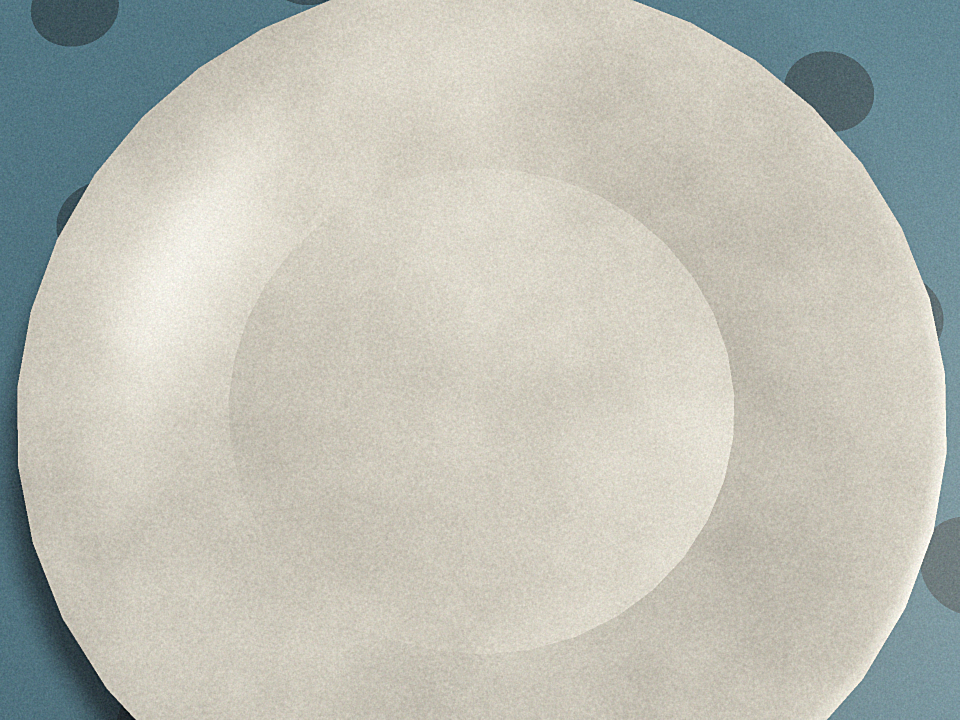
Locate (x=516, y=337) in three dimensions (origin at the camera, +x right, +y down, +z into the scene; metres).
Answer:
(0.008, -0.005, 0.316)

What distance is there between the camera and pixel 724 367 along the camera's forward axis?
31.3cm

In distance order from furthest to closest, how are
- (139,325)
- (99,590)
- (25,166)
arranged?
1. (25,166)
2. (139,325)
3. (99,590)

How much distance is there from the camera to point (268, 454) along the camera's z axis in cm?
30.8

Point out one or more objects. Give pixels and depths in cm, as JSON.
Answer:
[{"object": "plate", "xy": [481, 381], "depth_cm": 31.3}]

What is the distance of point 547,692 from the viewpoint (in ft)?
0.95

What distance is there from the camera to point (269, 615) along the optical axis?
29.4 cm

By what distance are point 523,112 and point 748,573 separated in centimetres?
10.8

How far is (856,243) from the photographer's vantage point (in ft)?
1.02

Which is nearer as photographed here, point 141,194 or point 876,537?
point 876,537

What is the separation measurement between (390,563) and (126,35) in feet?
0.44

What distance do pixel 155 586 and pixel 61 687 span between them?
2.9 centimetres

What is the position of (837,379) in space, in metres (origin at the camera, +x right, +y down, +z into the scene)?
(0.071, 0.004, 0.304)

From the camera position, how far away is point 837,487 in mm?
297

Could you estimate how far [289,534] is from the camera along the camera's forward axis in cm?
30.3

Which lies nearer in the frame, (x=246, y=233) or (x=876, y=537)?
(x=876, y=537)

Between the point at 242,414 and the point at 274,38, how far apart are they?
8.0 centimetres

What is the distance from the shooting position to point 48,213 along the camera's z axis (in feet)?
1.08
